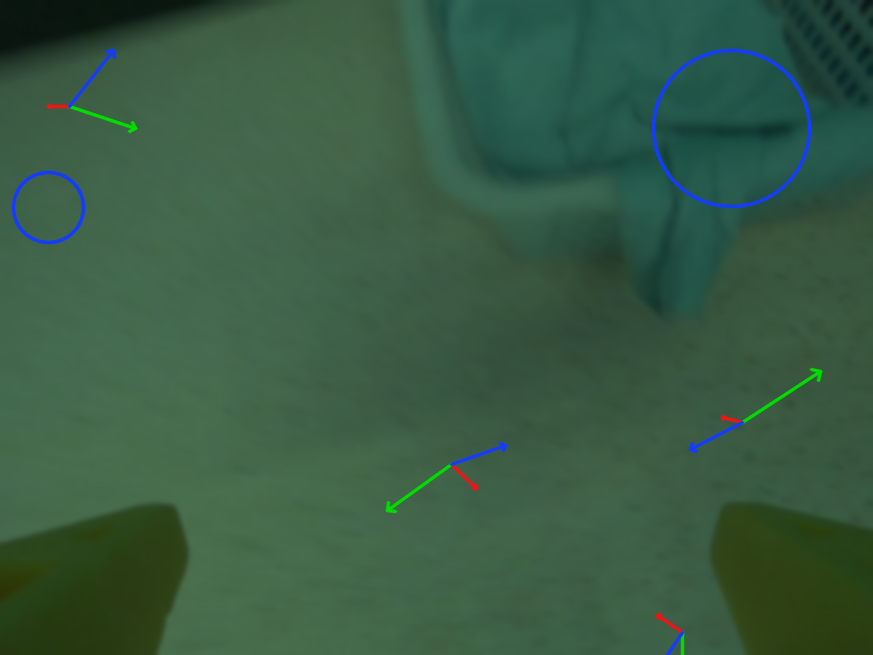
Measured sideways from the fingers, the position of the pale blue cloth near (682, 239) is 87 millimetres right.
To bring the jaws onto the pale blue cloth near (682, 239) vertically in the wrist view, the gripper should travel 17 millimetres up.
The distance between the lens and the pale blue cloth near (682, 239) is 194 millimetres.
